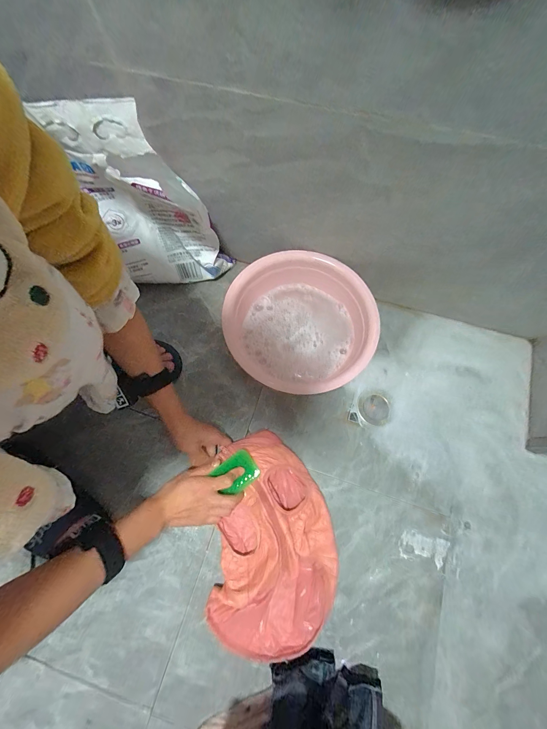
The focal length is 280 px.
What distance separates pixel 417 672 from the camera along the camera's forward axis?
1.417 feet

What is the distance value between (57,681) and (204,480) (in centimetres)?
36.5

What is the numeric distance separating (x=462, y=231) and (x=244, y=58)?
0.371m

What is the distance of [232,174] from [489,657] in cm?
87.9

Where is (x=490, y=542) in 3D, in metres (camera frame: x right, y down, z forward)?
(0.384, 0.315, 0.489)

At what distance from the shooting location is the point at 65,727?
40.5 centimetres

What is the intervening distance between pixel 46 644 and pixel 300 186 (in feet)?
2.699

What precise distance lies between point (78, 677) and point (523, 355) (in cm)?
98.1

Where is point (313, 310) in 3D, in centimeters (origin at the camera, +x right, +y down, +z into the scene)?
(8.6, -11.7, 59.4)

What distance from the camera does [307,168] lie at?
0.399 meters

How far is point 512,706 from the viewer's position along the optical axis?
16.61 inches

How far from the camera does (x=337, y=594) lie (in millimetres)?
460

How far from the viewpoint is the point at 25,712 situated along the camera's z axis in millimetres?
409

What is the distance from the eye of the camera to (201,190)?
49.4 cm

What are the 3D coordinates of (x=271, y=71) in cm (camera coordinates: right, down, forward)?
(-0.2, -33.3, 31.4)

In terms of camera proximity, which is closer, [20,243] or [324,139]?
[20,243]

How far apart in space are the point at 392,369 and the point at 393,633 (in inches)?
17.65

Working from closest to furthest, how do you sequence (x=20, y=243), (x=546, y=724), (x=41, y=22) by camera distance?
(x=20, y=243)
(x=41, y=22)
(x=546, y=724)

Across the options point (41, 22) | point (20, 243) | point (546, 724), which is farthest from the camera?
point (546, 724)

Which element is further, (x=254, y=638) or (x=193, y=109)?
(x=254, y=638)

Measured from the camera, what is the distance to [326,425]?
54.9 centimetres

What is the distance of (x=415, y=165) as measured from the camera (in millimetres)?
364

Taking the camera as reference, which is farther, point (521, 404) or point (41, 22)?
point (521, 404)
